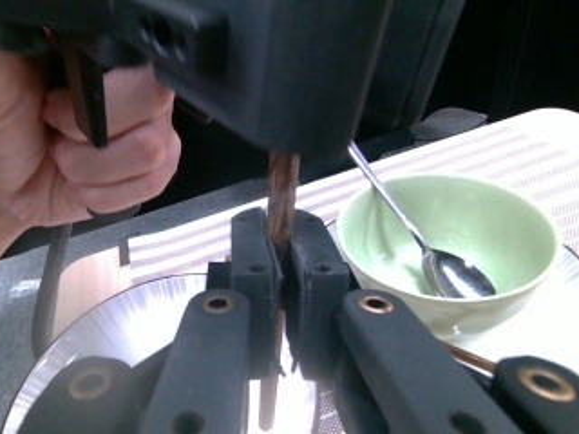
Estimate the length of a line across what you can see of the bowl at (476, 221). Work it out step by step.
True span ≈ 12.2 cm
Opposite edges: (364, 188), (528, 297)
Span in the image = √((528 - 364)² + (297 - 188)²) = 197 px
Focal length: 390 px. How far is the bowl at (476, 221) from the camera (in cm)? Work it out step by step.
Distance from the camera = focal length · true span / span in the image = 390 · 12.2 / 197 = 24.2 cm
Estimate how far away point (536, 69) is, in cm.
122.6
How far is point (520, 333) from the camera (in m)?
0.25
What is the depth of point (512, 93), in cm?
132.8
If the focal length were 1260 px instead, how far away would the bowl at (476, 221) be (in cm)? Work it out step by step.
Distance from the camera = focal length · true span / span in the image = 1260 · 12.2 / 197 = 78.0 cm
